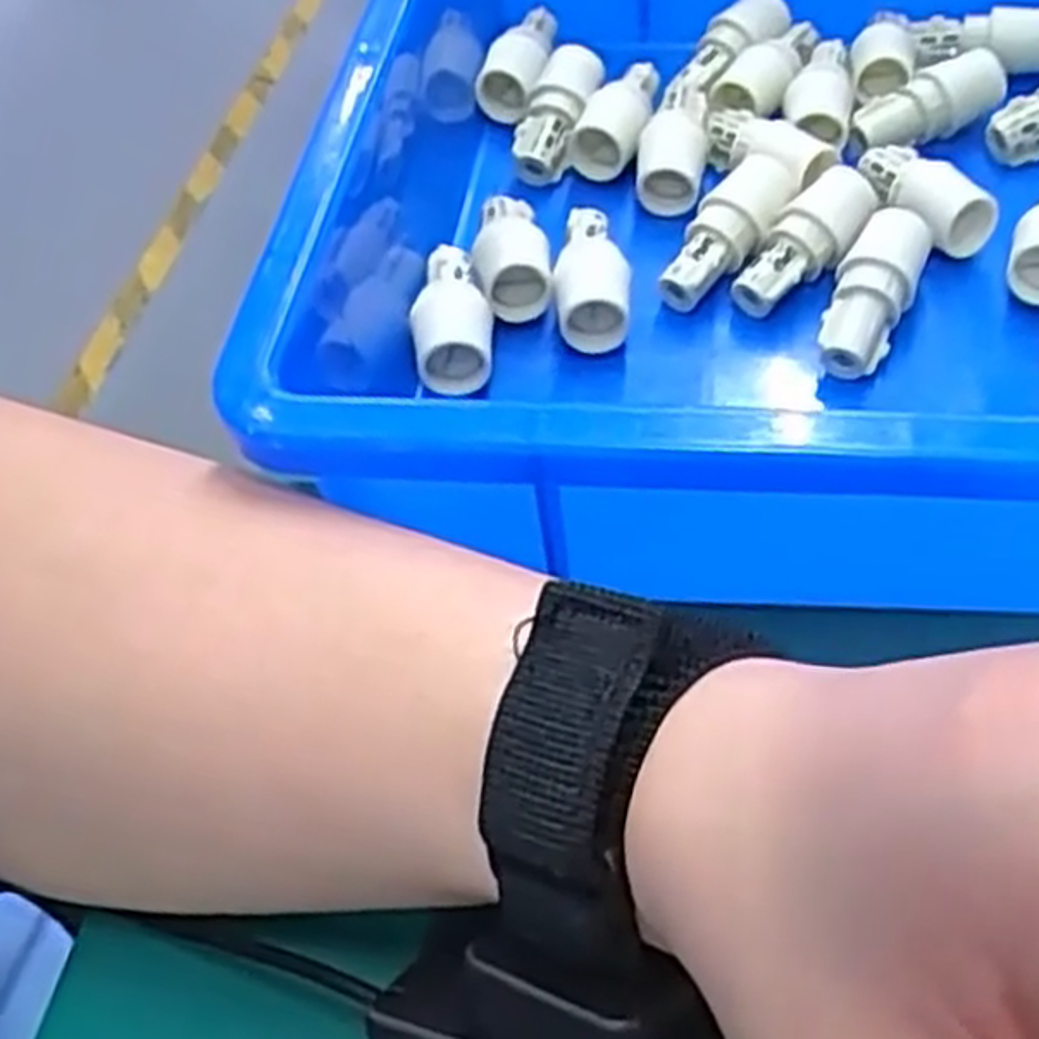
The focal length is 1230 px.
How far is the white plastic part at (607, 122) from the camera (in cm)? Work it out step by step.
Opposite edges: (638, 63), (590, 182)
Physical size ~ 4.3 cm
Size in pixels = sqrt((638 - 590)**2 + (182 - 63)**2) = 128 px
Depth = focal length * physical size / size in pixels = 1230 * 4.3 / 128 = 41.3 cm
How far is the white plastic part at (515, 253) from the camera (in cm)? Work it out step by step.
Opposite edges: (502, 195), (517, 326)
Physical size ~ 3.9 cm
Size in pixels = sqrt((517 - 502)**2 + (326 - 195)**2) = 132 px
Depth = focal length * physical size / size in pixels = 1230 * 3.9 / 132 = 36.3 cm
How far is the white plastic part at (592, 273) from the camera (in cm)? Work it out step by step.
Opposite edges: (591, 208), (591, 357)
Physical size ~ 4.3 cm
Size in pixels = 357 - 208 = 149 px
Depth = focal length * physical size / size in pixels = 1230 * 4.3 / 149 = 35.5 cm
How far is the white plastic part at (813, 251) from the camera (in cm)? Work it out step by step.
Opposite edges: (859, 172), (752, 317)
Physical size ~ 5.3 cm
Size in pixels = sqrt((859 - 752)**2 + (317 - 172)**2) = 180 px
Depth = focal length * physical size / size in pixels = 1230 * 5.3 / 180 = 36.2 cm
